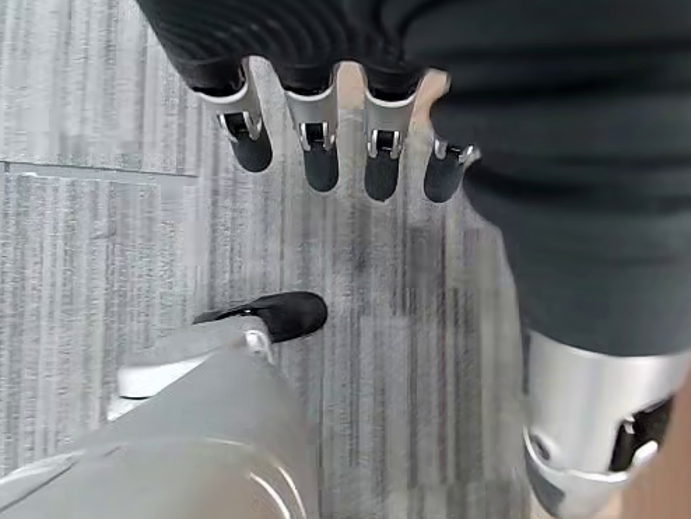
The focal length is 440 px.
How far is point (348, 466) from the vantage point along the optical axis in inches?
22.91

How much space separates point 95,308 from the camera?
54.5cm

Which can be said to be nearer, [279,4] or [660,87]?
[660,87]

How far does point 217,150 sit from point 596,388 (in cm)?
59.4

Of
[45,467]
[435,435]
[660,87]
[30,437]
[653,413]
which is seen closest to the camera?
[660,87]

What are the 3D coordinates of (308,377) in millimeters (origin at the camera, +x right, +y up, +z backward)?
(-51, -161, -586)

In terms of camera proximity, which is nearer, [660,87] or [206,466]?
[660,87]

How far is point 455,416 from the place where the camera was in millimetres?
622

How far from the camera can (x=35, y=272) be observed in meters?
0.54

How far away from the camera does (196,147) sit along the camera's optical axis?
59.3 cm

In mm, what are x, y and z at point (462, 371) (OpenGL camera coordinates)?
(172, -166, -633)

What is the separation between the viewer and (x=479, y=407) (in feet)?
2.07

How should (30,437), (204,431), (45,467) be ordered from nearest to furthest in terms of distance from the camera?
(45,467) < (204,431) < (30,437)

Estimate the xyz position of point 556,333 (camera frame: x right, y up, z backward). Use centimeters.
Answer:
(3.3, -1.2, -6.7)

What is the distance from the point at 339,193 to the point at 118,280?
0.31m

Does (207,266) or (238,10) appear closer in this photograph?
(238,10)

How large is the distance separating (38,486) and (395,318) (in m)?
0.54

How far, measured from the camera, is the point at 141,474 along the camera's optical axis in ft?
0.36

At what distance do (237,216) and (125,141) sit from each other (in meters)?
0.17

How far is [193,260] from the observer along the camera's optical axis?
57.5 cm

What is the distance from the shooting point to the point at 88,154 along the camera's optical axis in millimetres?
566

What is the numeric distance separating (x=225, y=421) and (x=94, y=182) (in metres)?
0.50

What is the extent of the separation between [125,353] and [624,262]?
59.2 cm
